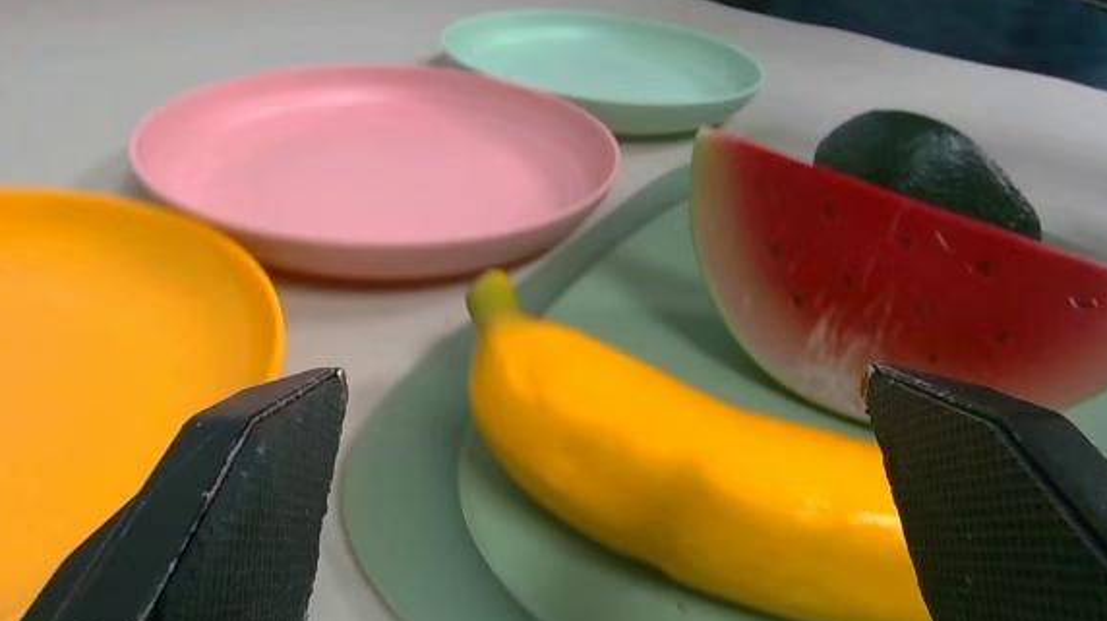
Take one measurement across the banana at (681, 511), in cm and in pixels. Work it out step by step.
Physical span ≈ 3.7 cm
Edge pixels: (655, 569), (729, 407)
Apparent span = sqrt((729 - 655)^2 + (569 - 407)^2) = 178 px
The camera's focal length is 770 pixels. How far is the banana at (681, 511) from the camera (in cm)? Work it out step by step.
Depth = focal length * physical span / apparent span = 770 * 3.7 / 178 = 16.0 cm
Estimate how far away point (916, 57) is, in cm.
66.0
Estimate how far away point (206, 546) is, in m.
0.063
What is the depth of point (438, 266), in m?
0.250
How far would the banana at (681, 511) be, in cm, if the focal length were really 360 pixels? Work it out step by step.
Depth = focal length * physical span / apparent span = 360 * 3.7 / 178 = 7.5 cm
